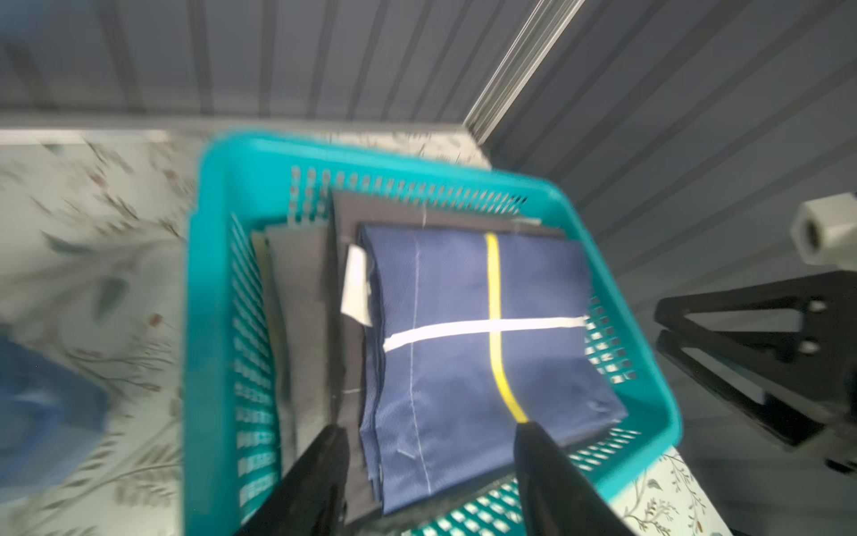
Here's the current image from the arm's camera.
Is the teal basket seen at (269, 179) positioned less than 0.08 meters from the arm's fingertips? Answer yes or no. no
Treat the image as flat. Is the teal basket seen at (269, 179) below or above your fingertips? above
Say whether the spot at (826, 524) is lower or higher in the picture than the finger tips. lower
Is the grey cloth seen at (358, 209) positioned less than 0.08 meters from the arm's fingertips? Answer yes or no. no
